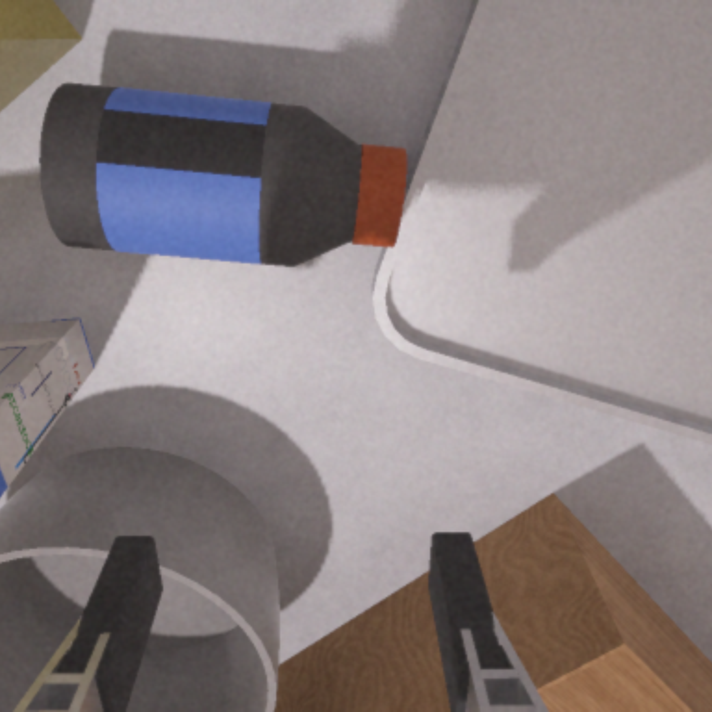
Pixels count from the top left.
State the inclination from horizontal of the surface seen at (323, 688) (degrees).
90
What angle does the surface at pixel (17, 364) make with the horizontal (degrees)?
90
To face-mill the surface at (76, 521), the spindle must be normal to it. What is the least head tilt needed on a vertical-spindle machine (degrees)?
88
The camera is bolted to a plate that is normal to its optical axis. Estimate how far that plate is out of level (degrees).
27
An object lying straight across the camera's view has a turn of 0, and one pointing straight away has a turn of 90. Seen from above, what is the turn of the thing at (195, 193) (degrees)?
6
